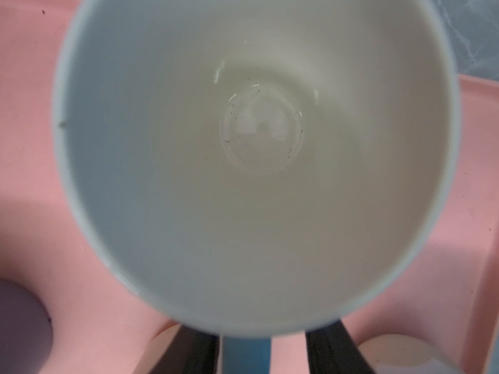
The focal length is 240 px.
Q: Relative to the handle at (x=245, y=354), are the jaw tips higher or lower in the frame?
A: In the frame, the jaw tips appear higher than the handle at (x=245, y=354).
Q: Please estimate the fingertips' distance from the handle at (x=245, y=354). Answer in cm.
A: It measures 3.0 cm.
